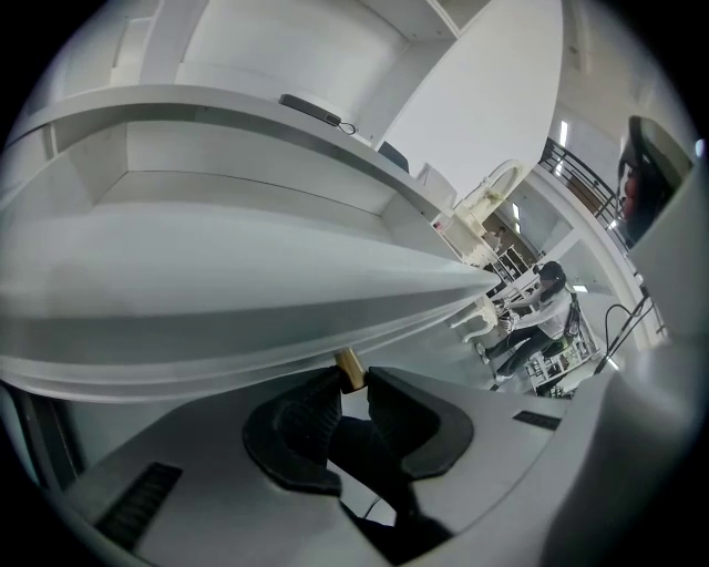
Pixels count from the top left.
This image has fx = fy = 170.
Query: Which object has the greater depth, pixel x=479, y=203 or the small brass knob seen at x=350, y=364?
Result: It's pixel x=479, y=203.
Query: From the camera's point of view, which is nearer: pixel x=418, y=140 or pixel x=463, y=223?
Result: I'd say pixel x=418, y=140.
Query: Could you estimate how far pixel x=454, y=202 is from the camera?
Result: That's 117.8 cm.
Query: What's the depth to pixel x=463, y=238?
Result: Close to 118.3 cm.
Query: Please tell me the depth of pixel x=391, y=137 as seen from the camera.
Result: It's roughly 65.3 cm from the lens.
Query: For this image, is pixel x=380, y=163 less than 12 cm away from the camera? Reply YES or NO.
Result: NO
